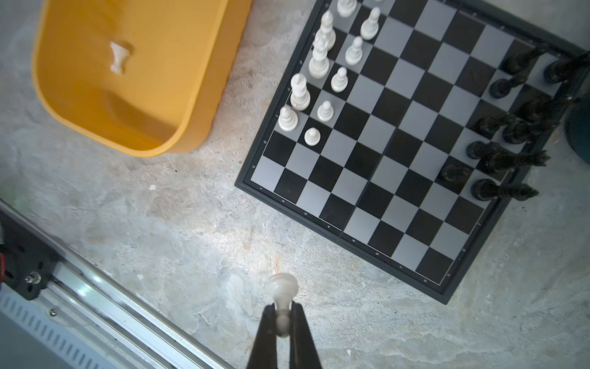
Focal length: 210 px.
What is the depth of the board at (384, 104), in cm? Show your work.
Physical size ≈ 24.8 cm
Edges: (293, 53), (520, 181)
Apparent size = √((520 - 293)² + (181 - 53)²) = 261 px
Distance = focal length · physical size / apparent size = 210 · 24.8 / 261 = 20.0 cm
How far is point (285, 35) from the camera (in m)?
0.23
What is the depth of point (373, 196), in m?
0.21
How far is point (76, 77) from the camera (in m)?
0.22
